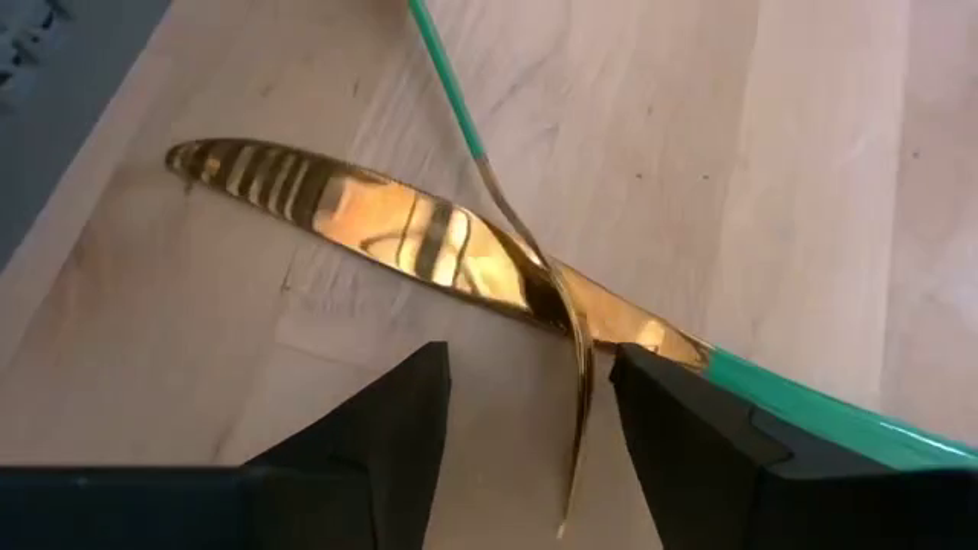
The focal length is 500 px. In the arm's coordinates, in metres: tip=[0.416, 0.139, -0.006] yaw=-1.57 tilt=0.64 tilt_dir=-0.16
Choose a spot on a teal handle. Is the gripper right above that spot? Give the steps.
Teal handle: at (871, 434)
Going straight down, the gripper lands at: (538, 367)
Offset right in the picture ≈ 0.069 m
Offset up in the picture ≈ -0.014 m
Picture right, in the arm's axes = (cos(yaw), sin(yaw)) = (cos(-1.57), sin(-1.57)) = (0.001, -1.000)
Picture up, in the arm's axes = (-sin(yaw), cos(yaw)) = (1.000, 0.001)
Move = offset right · picture right + offset up · picture up = 0.069 · (0.001, -1.000) + (-0.014) · (1.000, 0.001) = (-0.014, -0.069) m
New position = tip + move = (0.416, 0.139) + (-0.014, -0.069) = (0.402, 0.070) m
Length of the move = √((-0.014)² + (-0.069)²) = 0.070 m
Lined up (within 0.02 m)? 0.070 ≥ 0.02, so no
